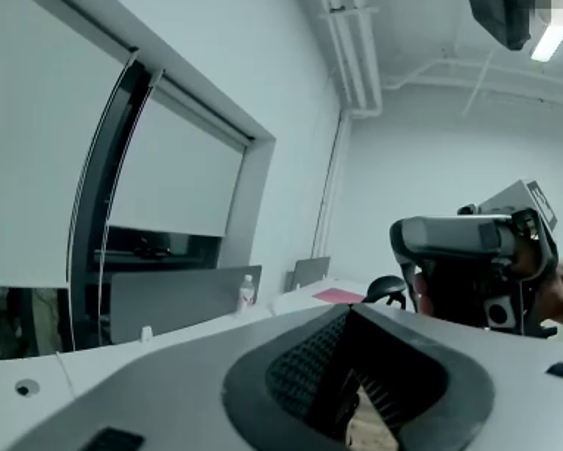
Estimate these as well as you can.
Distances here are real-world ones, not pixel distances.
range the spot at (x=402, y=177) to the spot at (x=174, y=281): 2.2 m
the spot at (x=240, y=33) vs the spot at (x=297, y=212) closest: The spot at (x=240, y=33)
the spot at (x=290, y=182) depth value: 1.6 m
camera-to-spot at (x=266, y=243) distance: 1.4 m
